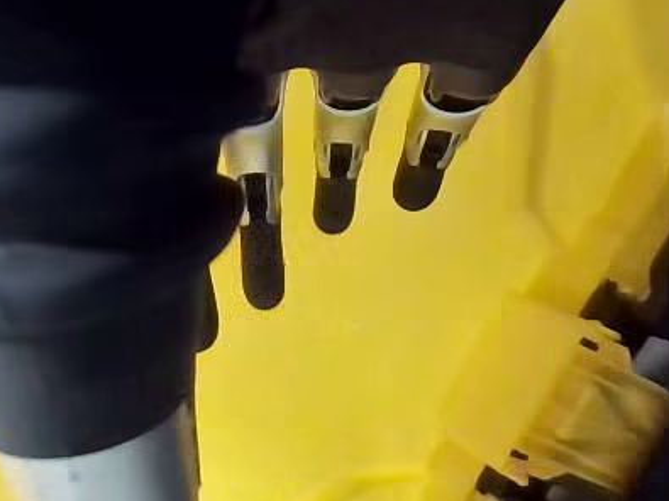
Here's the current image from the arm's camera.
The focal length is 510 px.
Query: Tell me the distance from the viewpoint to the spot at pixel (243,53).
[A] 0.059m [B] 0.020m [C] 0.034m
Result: A
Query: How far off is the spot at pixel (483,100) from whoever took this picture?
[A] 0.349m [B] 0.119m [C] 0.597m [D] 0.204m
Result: B
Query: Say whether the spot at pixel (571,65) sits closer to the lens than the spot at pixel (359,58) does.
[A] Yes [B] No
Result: B
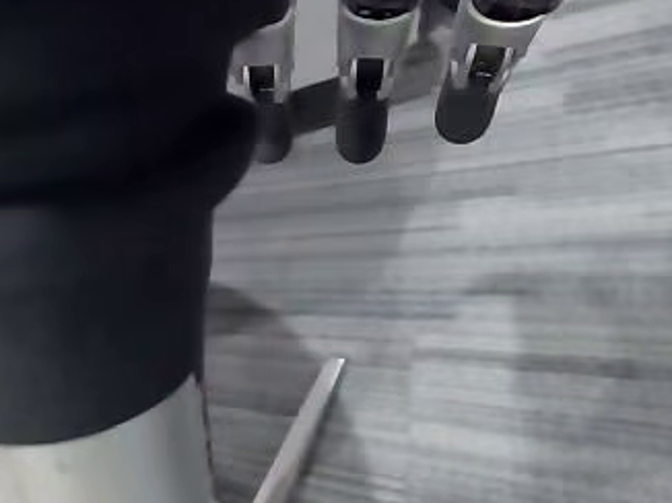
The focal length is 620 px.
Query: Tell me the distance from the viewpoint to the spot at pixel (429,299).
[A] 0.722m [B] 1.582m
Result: A
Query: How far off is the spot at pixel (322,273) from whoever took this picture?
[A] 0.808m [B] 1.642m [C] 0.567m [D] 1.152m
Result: A
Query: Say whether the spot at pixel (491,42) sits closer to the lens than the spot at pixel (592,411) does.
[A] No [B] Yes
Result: B
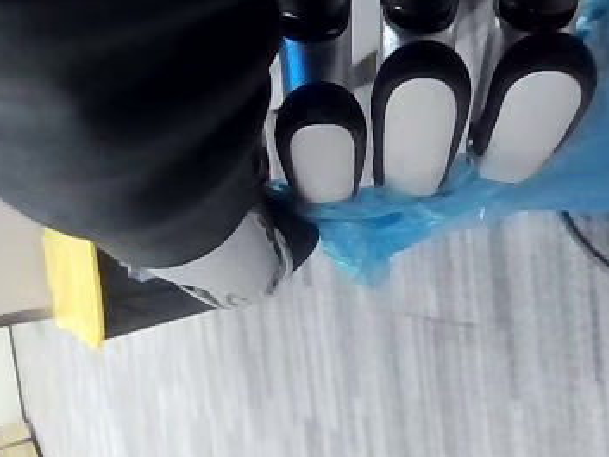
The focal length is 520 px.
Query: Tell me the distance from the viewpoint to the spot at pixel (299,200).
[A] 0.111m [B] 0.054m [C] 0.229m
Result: A
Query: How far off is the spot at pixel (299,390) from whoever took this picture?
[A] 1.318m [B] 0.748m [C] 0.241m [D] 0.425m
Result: A
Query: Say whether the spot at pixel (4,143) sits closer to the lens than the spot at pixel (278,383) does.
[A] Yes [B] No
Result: A
